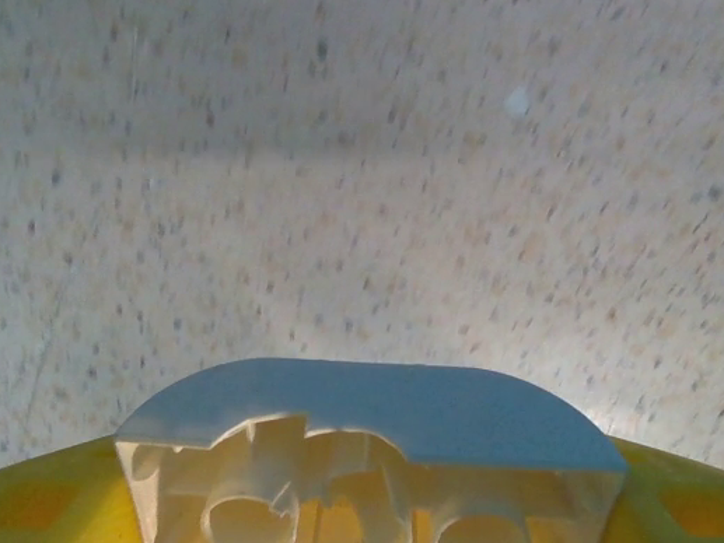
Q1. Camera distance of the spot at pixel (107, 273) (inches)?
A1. 7.1 in

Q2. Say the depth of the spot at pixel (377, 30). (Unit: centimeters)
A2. 16.5 cm

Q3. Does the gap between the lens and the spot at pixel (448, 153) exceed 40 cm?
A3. No

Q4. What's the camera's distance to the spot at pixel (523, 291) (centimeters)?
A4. 18.6 cm

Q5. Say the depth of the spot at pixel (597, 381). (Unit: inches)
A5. 7.6 in

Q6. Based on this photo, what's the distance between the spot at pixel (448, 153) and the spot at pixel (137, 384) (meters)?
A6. 0.133 m

